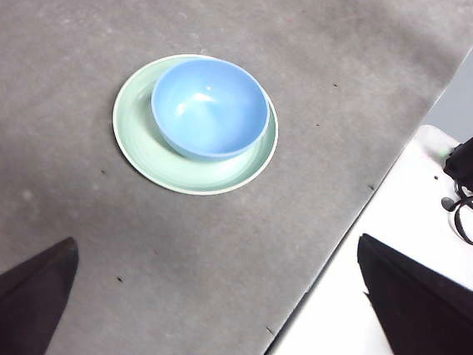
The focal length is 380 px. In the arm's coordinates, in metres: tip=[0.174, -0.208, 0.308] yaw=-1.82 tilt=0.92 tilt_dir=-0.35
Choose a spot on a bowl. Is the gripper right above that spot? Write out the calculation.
Bowl: at (211, 107)
Where the gripper would land: (184, 342)
Gap right in the picture ≈ 0.022 m
Gap up in the picture ≈ 0.269 m
Picture right, in the arm's axes = (cos(yaw), sin(yaw)) = (cos(-1.82), sin(-1.82)) = (-0.247, -0.969)
Picture up, in the arm's axes = (-sin(yaw), cos(yaw)) = (0.969, -0.247)
Move = gap right * picture right + gap up * picture up = 0.022 * (-0.247, -0.969) + 0.269 * (0.969, -0.247) = (0.255, -0.088) m
Goal = tip + move = (0.174, -0.208) + (0.255, -0.088) = (0.429, -0.296) m
Length of the move = sqrt(0.255^2 + (-0.088)^2) = 0.270 m
Lined up (within 0.02 m)? 0.270 >= 0.02, so no
